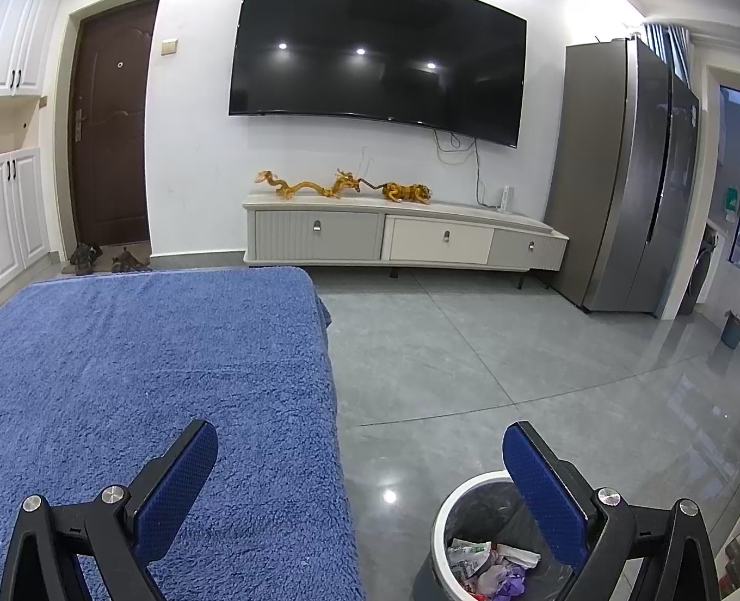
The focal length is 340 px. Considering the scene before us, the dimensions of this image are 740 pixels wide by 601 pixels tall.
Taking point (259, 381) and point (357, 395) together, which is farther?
point (357, 395)

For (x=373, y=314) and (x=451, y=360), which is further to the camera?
(x=373, y=314)

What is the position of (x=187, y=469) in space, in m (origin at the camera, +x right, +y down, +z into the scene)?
(-0.054, 0.049, 0.079)

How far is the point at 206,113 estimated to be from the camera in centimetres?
134.6

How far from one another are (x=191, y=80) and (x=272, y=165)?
669mm

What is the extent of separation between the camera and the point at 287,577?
140 millimetres

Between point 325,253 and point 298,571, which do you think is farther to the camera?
point 325,253

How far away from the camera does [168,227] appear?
1.56m

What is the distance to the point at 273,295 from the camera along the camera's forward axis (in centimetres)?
45.2

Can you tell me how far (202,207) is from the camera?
5.134 feet

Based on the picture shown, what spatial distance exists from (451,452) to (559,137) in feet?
6.75

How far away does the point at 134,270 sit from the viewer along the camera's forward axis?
1.51 metres

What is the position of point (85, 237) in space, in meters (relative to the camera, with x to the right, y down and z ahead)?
(-2.267, -0.564, 1.939)

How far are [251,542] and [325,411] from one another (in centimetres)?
13.2

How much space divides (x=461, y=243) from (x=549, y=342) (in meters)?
0.66

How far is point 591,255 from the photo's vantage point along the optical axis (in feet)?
5.35

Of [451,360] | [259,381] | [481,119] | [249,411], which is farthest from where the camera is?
[481,119]

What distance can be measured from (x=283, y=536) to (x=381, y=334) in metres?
1.11

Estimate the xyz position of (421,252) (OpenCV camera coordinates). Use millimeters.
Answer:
(257, -238, 1642)

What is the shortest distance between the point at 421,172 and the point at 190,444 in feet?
6.04

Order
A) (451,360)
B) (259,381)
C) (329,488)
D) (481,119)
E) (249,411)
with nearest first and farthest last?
(329,488) → (249,411) → (259,381) → (451,360) → (481,119)

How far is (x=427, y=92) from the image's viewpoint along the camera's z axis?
1478 millimetres

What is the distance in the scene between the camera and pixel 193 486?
0.262ft
